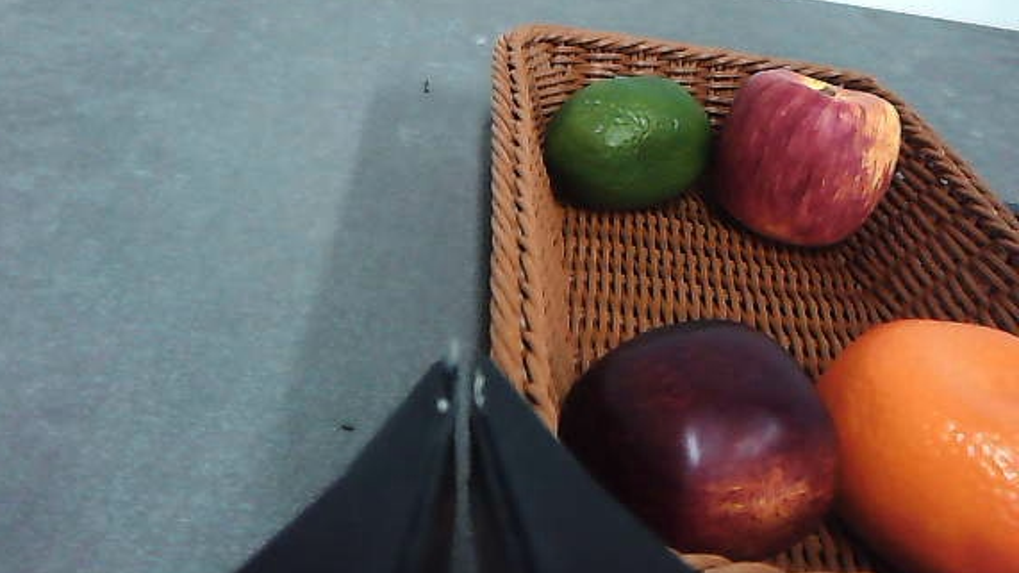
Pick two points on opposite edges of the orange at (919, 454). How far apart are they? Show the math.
True size: about 6.9 cm
Opposite edges: (919, 320), (919, 570)
Size in the image = 570 - 320 = 250 px
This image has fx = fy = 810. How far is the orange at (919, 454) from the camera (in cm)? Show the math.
Depth = focal length * true size / size in the image = 810 * 6.9 / 250 = 22.4 cm
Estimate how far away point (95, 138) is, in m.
0.38
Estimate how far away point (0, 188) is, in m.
0.33
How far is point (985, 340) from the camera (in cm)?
23.2
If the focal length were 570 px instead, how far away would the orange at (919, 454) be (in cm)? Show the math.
Depth = focal length * true size / size in the image = 570 * 6.9 / 250 = 15.7 cm
